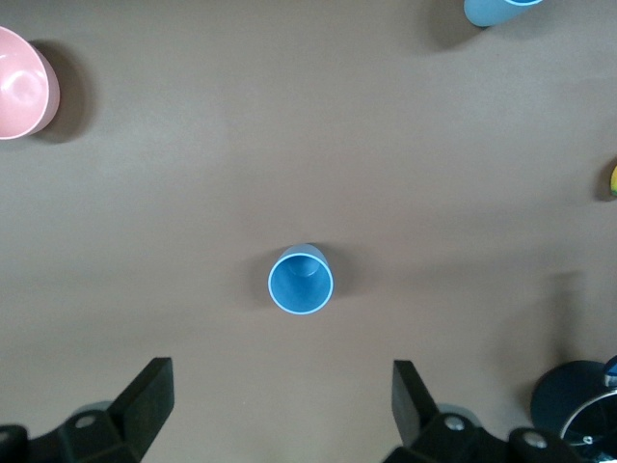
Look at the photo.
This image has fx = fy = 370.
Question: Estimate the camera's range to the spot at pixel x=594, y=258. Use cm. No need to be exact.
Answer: roughly 54 cm

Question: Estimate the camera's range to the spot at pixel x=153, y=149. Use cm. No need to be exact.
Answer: roughly 52 cm

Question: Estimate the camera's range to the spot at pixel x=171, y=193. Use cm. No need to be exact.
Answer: roughly 54 cm

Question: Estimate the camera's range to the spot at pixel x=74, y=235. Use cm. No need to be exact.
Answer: roughly 55 cm

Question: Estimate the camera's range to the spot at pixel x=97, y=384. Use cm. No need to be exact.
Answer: roughly 61 cm

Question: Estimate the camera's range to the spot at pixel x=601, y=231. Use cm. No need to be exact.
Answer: roughly 53 cm

